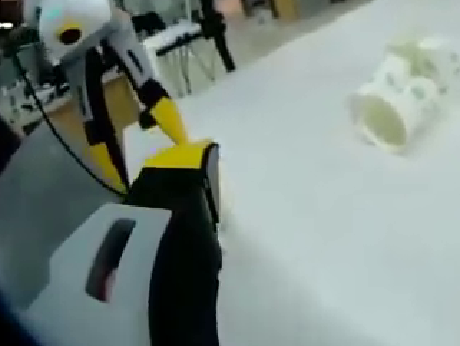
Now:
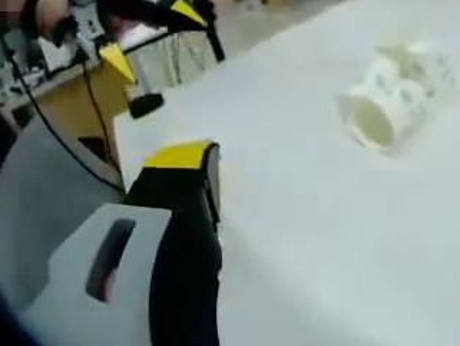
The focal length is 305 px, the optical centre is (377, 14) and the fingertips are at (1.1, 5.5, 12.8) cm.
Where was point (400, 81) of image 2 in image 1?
[411, 78]
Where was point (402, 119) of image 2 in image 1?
[414, 117]
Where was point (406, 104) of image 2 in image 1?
[418, 100]
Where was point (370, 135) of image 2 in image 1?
[381, 135]
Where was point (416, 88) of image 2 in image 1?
[428, 84]
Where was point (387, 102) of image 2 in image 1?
[398, 100]
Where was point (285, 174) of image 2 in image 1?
[294, 177]
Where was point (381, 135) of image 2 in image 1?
[393, 135]
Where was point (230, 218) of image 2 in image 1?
[237, 222]
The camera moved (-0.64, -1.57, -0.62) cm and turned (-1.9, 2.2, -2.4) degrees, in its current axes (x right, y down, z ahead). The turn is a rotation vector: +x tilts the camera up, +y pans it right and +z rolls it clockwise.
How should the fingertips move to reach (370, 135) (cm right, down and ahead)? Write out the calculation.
Same point in image 1: (381, 135)
Lens distortion: small
With the camera's turn undone = (381, 135) rotated by (1.9, -2.2, 2.4) degrees = (365, 123)
Disparity in y = 123 - 135 = -12 px
Pixels from centre = 123 - 14 = 109 px
Depth = (focal length * move down - pixels from centre * move ahead) / disparity = (305 * (-1.57) - 109 * (-0.62)) / (-12) = (-478.85 - (-67.58)) / (-12) = -411.27 / (-12) = 34.3 cm
Right of the camera ≈ -0.8 cm
Down from the camera ≈ 14.3 cm
From the fingertips = (right, down, depth) - fingertips = (-0.8, 14.3, 34.3) - (1.1, 5.5, 12.8) = (-1.9, 8.8, 21.5) cm
Between the fingers? no
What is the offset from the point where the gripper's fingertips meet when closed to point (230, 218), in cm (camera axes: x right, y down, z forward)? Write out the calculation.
Same point in image 1: (237, 222)
Lens distortion: too large to triangulate
Estimated depth ≈ 24.3 cm
Right of the camera ≈ -15.8 cm
Down from the camera ≈ 21.8 cm
From the fingertips = (right, down, depth) - fingertips = (-15.8, 21.8, 24.3) - (1.1, 5.5, 12.8) = (-16.9, 16.3, 11.5) cm
Between the fingers? no
